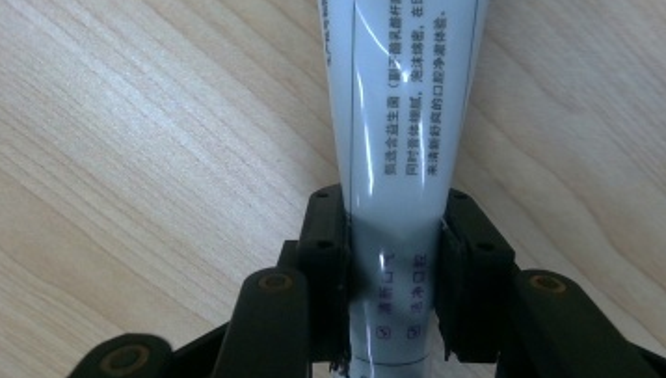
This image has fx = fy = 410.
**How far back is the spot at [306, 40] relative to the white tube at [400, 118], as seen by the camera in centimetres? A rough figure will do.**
approximately 3 centimetres

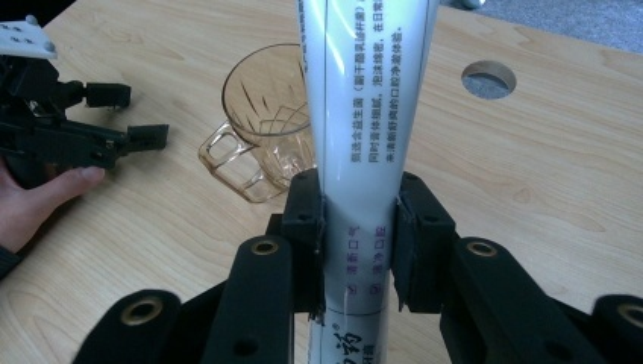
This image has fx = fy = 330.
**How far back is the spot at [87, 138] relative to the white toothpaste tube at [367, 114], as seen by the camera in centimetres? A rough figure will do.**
approximately 18 centimetres

